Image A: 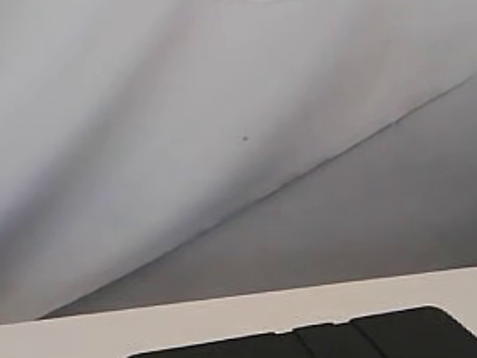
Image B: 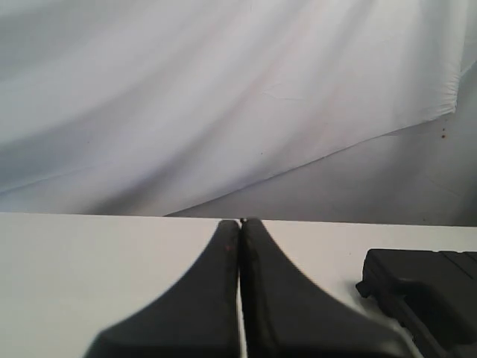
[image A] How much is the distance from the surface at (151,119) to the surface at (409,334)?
about 16.3 inches
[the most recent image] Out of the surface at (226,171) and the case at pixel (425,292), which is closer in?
the case at pixel (425,292)
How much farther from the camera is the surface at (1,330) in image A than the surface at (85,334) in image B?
11.2 inches
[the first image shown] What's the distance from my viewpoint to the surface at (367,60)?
about 34.3 inches
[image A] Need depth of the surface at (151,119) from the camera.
about 32.9 inches
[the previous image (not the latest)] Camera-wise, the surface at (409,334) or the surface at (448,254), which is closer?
the surface at (409,334)
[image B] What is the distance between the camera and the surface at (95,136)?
about 31.3 inches
